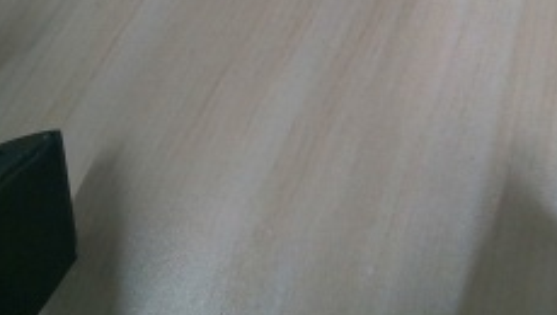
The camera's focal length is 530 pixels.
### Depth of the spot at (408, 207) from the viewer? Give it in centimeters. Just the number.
10.3

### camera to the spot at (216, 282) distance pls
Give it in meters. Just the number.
0.097

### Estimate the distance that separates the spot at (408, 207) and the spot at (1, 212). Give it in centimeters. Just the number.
7.0

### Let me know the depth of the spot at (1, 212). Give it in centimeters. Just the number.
6.6

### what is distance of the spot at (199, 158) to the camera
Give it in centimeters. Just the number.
10.6

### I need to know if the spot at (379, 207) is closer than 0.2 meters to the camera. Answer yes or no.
Yes.

